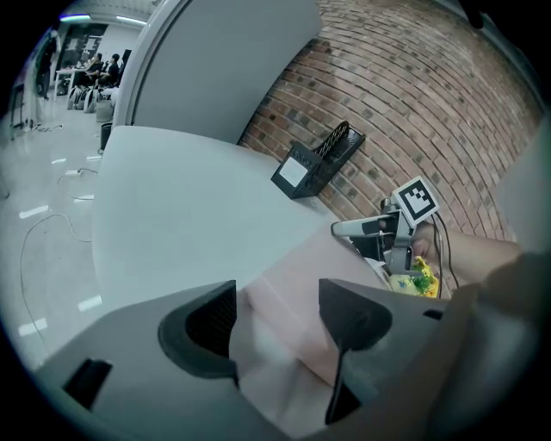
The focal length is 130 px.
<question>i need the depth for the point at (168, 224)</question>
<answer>108 millimeters.</answer>
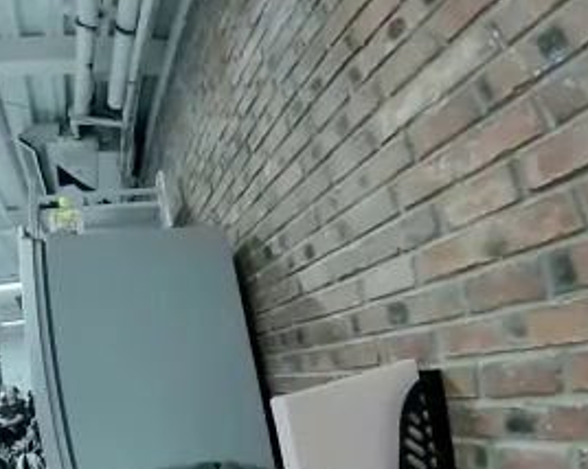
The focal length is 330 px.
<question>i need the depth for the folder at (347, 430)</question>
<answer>388 millimeters.</answer>
